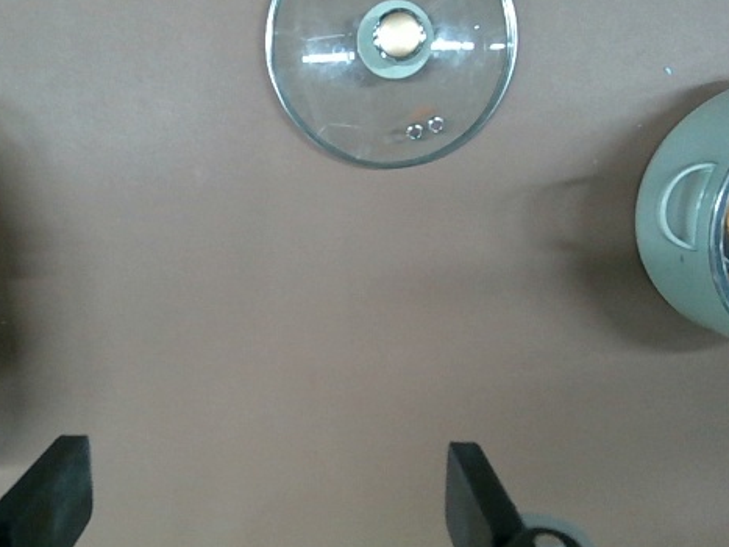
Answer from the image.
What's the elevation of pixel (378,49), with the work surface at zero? It's 3.5 cm up.
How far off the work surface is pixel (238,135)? It's 0.0 cm up.
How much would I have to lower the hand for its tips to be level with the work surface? I'd estimate 46.4 cm.
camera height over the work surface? The camera is at 61.4 cm.
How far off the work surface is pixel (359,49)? It's 2.8 cm up.
